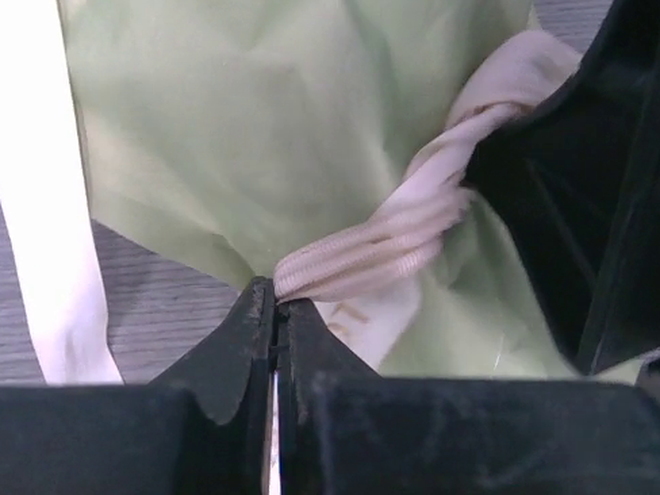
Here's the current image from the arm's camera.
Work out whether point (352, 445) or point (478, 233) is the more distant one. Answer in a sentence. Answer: Comparing point (352, 445) with point (478, 233), the object at greater depth is point (478, 233).
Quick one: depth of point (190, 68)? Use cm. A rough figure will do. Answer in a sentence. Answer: The distance between the camera and point (190, 68) comes out to 16 cm.
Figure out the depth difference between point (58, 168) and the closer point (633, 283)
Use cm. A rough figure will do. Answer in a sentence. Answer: The camera's distance to point (58, 168) is greater than its distance to point (633, 283) by 7 cm.
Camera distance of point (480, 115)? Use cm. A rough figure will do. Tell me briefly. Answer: The image puts point (480, 115) at a depth of 15 cm.
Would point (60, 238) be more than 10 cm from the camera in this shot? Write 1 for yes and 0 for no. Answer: 1
